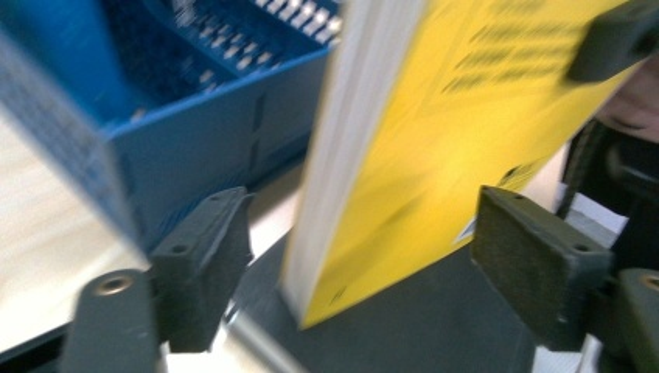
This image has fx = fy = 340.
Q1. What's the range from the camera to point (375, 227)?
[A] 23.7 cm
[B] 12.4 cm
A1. B

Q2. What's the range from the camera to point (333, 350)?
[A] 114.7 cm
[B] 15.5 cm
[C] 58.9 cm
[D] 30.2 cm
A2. B

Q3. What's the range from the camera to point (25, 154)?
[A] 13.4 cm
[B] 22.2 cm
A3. B

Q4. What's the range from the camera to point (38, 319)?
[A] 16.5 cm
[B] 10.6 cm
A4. A

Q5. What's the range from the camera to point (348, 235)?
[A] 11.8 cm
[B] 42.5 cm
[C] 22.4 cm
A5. A

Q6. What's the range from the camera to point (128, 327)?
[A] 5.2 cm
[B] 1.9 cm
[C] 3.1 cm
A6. A

